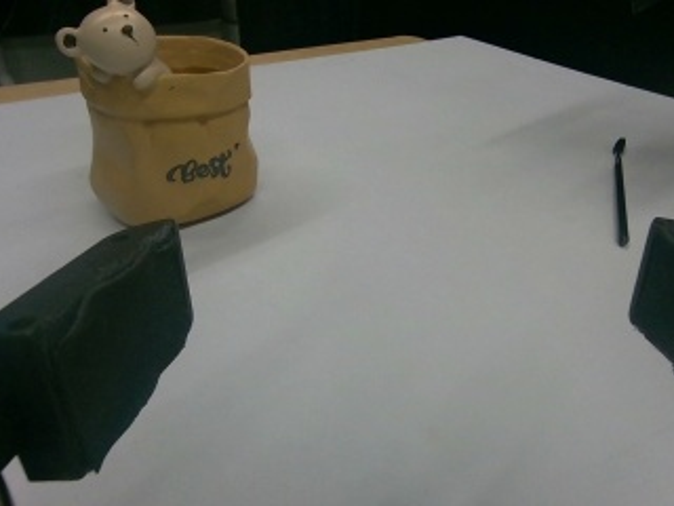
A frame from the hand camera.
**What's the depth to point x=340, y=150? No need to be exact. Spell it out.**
Thirty-three centimetres.

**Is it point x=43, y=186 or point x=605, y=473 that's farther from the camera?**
Point x=43, y=186.

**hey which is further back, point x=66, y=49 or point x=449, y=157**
Point x=449, y=157.

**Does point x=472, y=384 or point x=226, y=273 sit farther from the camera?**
Point x=226, y=273.

